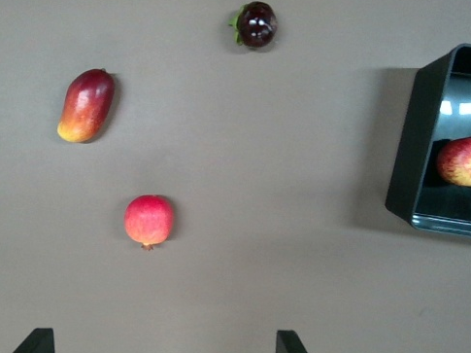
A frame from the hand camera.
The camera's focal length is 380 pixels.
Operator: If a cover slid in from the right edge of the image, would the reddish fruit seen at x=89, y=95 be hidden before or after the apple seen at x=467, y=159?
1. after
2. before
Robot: 1
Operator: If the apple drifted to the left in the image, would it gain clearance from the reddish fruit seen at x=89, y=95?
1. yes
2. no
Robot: 2
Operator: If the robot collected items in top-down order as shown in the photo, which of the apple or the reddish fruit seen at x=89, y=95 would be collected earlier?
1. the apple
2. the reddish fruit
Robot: 2
